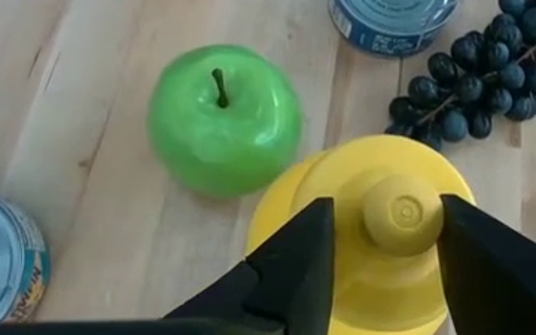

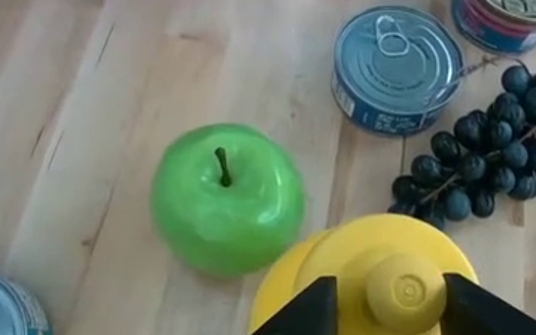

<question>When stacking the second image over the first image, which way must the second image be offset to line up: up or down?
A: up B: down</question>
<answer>A</answer>
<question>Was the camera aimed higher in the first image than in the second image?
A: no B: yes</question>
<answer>A</answer>
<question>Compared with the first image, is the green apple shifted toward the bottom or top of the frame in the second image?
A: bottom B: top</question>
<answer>A</answer>
